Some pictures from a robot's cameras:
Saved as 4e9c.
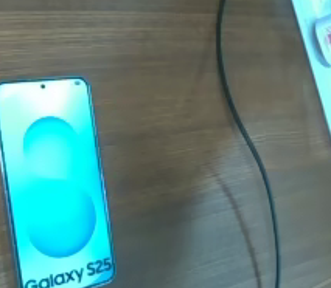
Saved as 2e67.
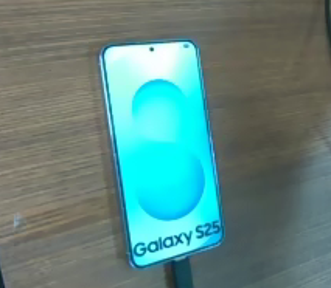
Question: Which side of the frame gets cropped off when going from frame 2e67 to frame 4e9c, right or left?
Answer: left

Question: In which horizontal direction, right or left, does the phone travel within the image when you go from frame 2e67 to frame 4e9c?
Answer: left

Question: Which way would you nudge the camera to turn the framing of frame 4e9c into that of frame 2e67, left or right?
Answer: left

